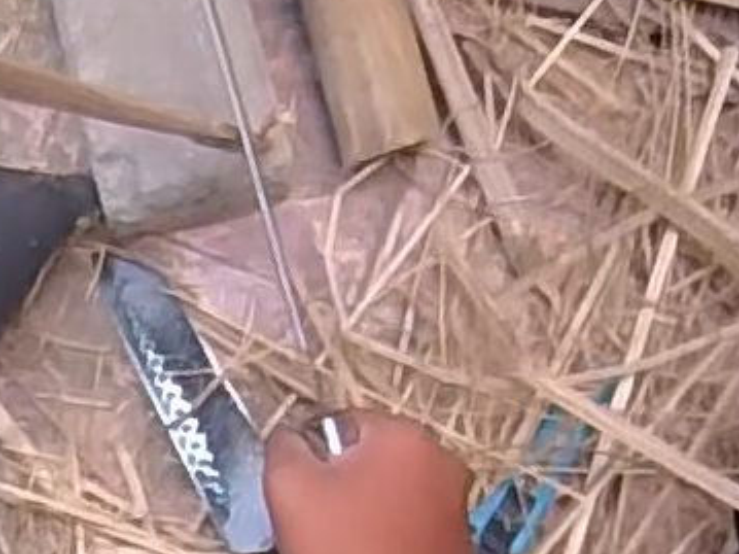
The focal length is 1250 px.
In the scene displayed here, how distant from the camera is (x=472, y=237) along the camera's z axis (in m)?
0.694

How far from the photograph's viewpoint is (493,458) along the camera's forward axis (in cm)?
65.0

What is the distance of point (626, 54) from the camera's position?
71.1 centimetres

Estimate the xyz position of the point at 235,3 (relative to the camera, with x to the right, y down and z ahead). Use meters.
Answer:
(-0.072, -0.149, 0.670)

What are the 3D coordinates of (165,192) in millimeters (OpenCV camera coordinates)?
(-107, -44, 647)

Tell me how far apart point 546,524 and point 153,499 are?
19.9 cm

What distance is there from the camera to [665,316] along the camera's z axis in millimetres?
667

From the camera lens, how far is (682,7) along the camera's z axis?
69.7 cm

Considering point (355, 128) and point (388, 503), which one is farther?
point (355, 128)

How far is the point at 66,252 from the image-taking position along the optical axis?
26.65 inches

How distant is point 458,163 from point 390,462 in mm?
230

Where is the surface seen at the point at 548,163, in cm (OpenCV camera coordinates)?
(10.0, -6.4, 71.9)

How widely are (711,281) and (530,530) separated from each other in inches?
6.65

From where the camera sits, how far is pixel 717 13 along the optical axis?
2.304 ft

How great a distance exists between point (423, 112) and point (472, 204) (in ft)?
0.202

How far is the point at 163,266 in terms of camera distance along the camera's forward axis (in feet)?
2.248

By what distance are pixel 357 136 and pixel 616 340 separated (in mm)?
172

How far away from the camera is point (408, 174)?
0.707 metres

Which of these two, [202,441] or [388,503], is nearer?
[388,503]

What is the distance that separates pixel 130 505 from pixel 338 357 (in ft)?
0.433

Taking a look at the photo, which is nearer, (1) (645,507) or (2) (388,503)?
(2) (388,503)
